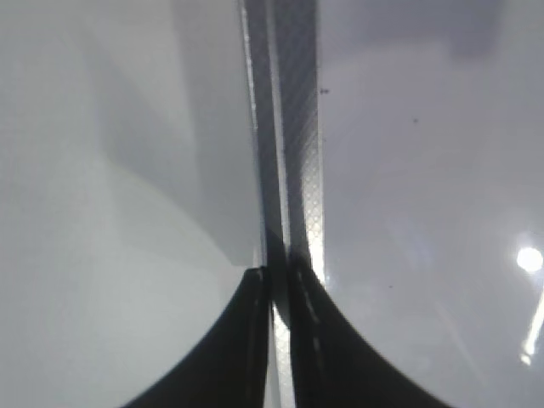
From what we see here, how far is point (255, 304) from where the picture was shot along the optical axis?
95 mm

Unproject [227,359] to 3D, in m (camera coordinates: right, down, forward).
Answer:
(-0.008, 0.030, 0.075)

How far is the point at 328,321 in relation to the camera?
0.288ft

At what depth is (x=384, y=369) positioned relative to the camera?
7.2 centimetres

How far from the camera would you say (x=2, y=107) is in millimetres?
128

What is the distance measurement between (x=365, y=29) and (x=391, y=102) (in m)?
0.03

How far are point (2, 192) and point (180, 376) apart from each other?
0.350ft

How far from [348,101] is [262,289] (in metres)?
0.07

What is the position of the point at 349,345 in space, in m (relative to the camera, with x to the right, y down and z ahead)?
(0.015, 0.029, 0.080)

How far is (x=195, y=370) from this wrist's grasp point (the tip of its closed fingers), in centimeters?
5.1

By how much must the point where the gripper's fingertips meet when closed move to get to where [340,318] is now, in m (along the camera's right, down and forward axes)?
(0.012, -0.008, -0.030)

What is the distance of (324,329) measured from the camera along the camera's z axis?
8.5 cm

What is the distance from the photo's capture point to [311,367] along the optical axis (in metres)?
0.07

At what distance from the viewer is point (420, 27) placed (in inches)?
5.11

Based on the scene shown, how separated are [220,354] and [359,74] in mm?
95

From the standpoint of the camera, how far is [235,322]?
87 millimetres

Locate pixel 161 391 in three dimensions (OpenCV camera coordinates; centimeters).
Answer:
(-1.7, 3.1, 6.5)

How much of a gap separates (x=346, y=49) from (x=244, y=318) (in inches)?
3.42

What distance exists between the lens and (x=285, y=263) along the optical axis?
0.444 ft

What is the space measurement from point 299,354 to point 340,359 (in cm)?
1.7
